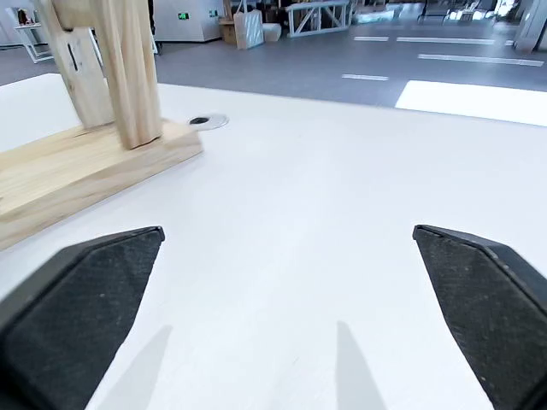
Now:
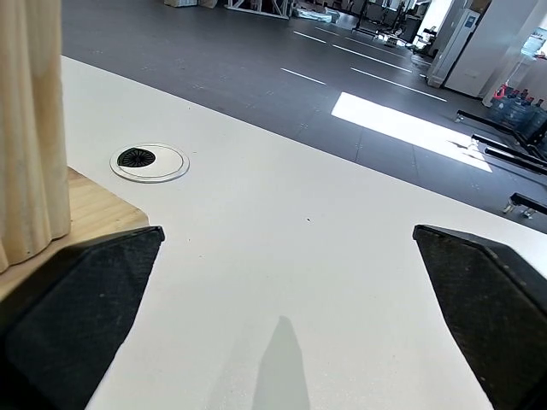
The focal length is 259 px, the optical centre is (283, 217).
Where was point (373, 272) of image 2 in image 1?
[344, 155]
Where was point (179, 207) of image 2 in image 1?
[218, 138]
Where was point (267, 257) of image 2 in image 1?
[268, 154]
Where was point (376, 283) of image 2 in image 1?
[344, 160]
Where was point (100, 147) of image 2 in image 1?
[179, 120]
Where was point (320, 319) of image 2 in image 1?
[294, 175]
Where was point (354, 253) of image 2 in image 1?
[332, 148]
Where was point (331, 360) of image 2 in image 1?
[294, 188]
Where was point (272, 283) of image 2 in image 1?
[267, 163]
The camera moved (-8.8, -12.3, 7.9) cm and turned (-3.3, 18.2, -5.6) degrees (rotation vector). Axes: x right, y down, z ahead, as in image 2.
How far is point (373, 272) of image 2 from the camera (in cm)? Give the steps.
Match in image 1: (344, 155)
Lens distortion: small
Corrected for the turn = (344, 155) rotated by (3.3, -18.2, 5.6) degrees = (267, 143)
Disparity in y = 143 − 272 = -129 px
Pixels from centre = 143 − 217 = -74 px
Depth = (focal length × move down − pixels from centre × move ahead) / disparity = (259 × (-12.3) − (-74) × 7.9) / (-129) = (-3185.7 − (-584.6)) / (-129) = -2601.1 / (-129) = 20.2 cm
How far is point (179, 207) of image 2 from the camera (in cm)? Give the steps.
Match in image 1: (218, 138)
Lens distortion: small
Corrected for the turn = (218, 138) rotated by (3.3, -18.2, 5.6) degrees = (128, 97)
Disparity in y = 97 − 207 = -110 px
Pixels from centre = 97 − 217 = -120 px
Depth = (focal length × move down − pixels from centre × move ahead) / disparity = (259 × (-12.3) − (-120) × 7.9) / (-110) = (-3185.7 − (-948)) / (-110) = -2237.7 / (-110) = 20.3 cm
